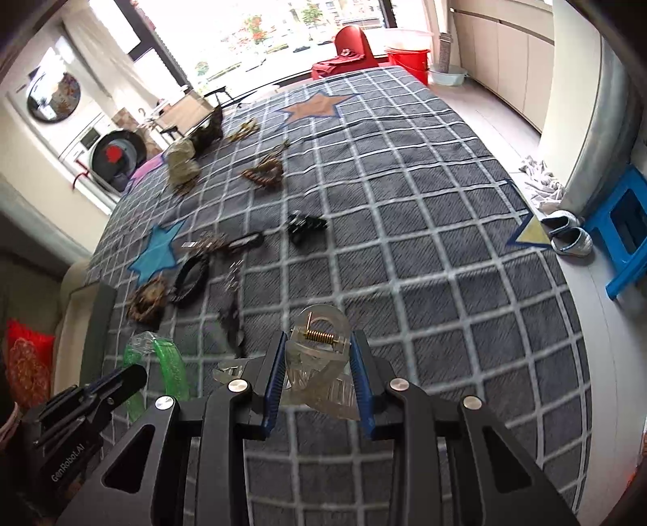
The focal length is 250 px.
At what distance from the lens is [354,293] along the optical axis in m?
0.184

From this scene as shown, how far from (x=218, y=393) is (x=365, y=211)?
7.36 inches

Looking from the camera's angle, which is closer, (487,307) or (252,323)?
(487,307)

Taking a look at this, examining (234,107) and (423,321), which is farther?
(234,107)

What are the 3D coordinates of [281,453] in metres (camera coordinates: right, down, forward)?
(-0.025, 0.125, 0.143)

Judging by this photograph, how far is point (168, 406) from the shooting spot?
0.063 m

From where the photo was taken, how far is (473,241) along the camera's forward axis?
0.558 feet

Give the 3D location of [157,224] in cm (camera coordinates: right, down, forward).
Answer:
(-25.3, -8.4, 33.3)

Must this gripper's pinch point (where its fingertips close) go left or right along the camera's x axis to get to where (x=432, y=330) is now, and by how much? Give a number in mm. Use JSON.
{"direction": "right", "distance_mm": 78}

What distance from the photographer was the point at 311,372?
11.4 centimetres

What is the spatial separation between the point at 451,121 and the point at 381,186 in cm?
16.3

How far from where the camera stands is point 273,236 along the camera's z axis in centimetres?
23.5

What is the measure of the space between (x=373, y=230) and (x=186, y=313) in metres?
0.198

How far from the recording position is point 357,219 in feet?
0.699

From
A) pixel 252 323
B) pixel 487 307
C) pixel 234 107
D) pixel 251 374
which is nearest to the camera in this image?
pixel 251 374

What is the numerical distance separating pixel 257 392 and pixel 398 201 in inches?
7.67

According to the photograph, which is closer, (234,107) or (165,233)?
(165,233)

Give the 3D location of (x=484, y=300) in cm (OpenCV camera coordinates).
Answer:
(12.0, 1.7, 14.8)

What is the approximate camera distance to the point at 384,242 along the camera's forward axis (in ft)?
0.637

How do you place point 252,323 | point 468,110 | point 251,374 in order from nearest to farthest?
1. point 251,374
2. point 252,323
3. point 468,110

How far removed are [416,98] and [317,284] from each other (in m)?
0.333

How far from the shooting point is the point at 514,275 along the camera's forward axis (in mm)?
146

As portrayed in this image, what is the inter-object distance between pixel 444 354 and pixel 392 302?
0.173ft

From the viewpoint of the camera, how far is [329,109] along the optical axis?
13.00 inches

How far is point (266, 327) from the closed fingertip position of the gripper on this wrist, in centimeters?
7.6

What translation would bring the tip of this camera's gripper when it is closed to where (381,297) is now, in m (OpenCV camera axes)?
(0.046, -0.021, 0.046)

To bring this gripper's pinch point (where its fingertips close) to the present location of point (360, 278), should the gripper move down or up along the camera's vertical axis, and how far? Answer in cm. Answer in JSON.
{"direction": "up", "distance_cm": 3.5}
